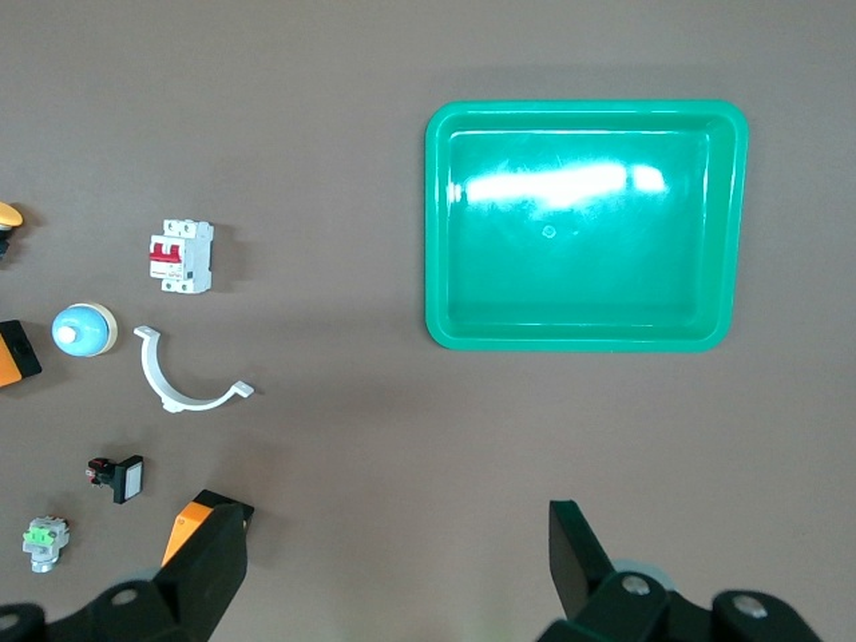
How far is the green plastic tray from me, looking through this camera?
The green plastic tray sits about 572 mm away.
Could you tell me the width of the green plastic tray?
I'd estimate 330 mm.
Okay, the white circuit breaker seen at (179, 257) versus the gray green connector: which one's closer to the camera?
I'd say the white circuit breaker.
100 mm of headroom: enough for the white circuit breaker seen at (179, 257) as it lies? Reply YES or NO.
YES
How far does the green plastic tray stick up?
It's 29 mm tall.
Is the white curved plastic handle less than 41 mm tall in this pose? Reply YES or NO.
YES
